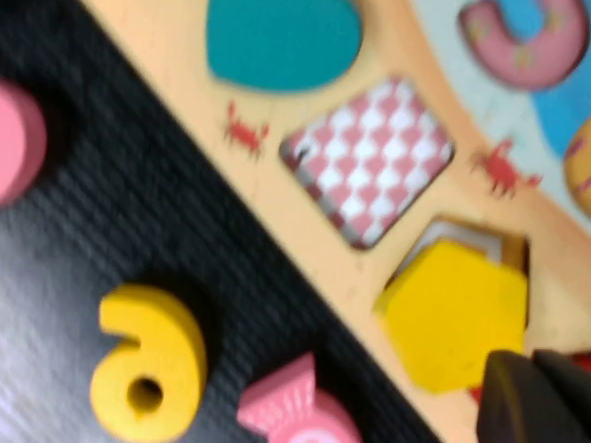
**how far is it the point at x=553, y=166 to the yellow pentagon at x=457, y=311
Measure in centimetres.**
I'd say 4.1 cm.

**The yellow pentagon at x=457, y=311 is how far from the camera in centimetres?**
14.5 cm.

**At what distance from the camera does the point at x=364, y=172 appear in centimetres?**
Somewhere near 14.8 cm.

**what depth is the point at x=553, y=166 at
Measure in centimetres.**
Estimated at 14.5 cm.

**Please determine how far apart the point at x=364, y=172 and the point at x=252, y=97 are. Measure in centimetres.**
About 3.2 cm apart.

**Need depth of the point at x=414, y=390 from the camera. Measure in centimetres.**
16.1 cm or so.

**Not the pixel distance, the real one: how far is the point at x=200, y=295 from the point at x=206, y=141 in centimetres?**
~4.1 cm

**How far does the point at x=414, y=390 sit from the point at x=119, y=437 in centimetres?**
About 7.7 cm.

